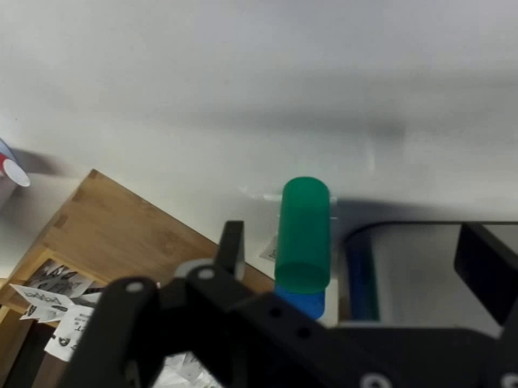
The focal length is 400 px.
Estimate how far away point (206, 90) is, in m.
0.197
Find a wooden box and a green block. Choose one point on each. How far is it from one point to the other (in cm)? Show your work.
Wooden box: pixel (125, 227), depth ≈ 24.0 cm
Green block: pixel (304, 236), depth ≈ 21.2 cm
Offset across the image ≈ 10.6 cm
Depth offset = 24.0 - 21.2 = 2.8 cm
Total distance = sqrt(offset across the image^2 + depth offset^2) = sqrt(10.6^2 + 2.8^2) = 11.0 cm
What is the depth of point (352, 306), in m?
0.229
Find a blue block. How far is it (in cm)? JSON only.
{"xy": [310, 302], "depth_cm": 22.2}
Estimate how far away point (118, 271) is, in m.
0.223
